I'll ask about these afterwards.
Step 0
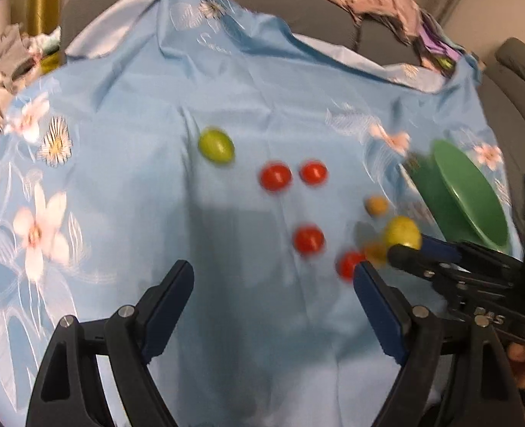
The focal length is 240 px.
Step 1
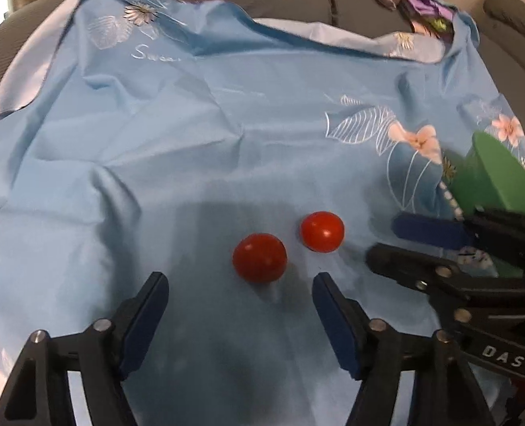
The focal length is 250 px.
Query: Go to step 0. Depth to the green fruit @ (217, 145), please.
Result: 23cm
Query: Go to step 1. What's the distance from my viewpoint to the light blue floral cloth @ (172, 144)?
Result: 17cm
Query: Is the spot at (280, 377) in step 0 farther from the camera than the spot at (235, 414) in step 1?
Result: yes
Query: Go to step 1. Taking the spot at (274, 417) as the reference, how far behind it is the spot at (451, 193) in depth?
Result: 8cm
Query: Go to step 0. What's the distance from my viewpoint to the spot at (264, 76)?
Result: 37cm
